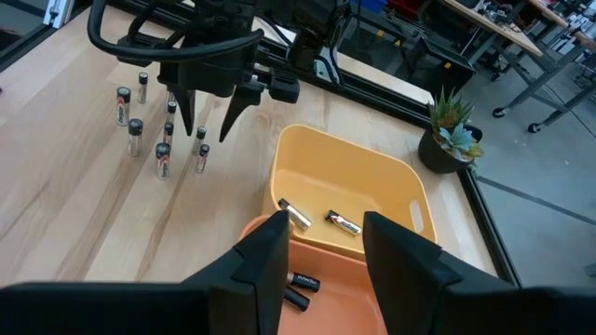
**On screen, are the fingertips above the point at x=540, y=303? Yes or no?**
Yes

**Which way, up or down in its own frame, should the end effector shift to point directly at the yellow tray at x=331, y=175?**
Down

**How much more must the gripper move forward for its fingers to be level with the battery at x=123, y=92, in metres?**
0.240 metres

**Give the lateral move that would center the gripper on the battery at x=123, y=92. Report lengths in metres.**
0.204 metres to the left

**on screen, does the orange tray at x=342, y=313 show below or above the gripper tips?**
Below

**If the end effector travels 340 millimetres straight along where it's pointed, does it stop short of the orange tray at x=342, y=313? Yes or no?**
No

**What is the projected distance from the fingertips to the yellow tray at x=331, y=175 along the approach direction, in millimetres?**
299 millimetres

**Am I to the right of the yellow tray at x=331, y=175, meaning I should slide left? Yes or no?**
No

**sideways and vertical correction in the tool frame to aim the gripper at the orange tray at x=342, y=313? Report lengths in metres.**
0.035 metres to the right, 0.200 metres down

